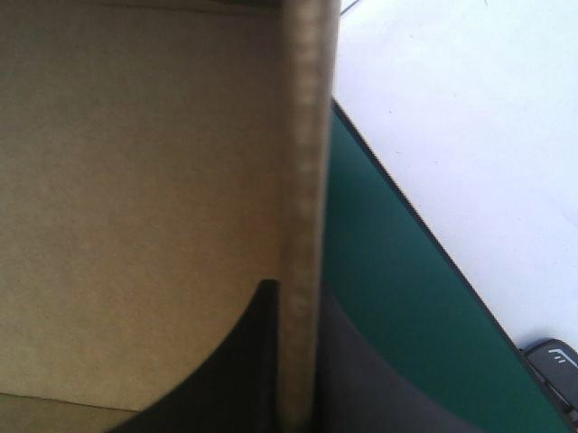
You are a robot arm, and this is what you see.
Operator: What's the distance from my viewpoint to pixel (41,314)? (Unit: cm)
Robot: About 19.3 cm
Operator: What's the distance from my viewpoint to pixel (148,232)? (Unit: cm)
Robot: About 17.6 cm
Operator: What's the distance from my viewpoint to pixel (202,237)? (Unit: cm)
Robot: About 17.3 cm
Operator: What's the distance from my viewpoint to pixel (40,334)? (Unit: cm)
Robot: About 19.5 cm
